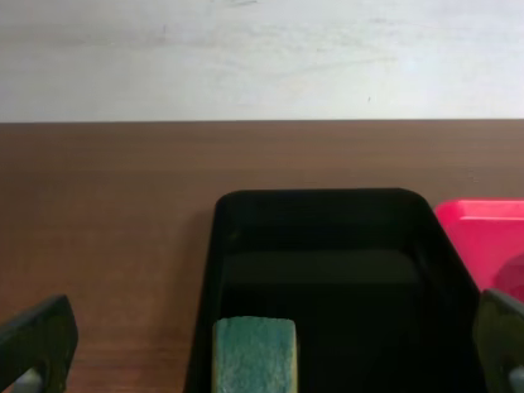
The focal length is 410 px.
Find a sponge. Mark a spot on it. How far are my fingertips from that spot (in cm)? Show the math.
Where the fingertips would meet: at (273, 315), depth ≈ 9.5 cm
Sponge: at (254, 356), depth ≈ 24.0 cm
Ahead = object depth − fingertip depth = 24.0 − 9.5 = 14.5 cm
Right of the fingertips ≈ -1.3 cm
Down from the fingertips ≈ 7.6 cm
Distance = √(ahead² + right² + down²) = √(14.5² + (-1.3)² + 7.6²) = 16.4 cm
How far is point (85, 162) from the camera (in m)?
0.52
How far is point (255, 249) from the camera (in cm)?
36.9
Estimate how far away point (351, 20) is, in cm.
56.2
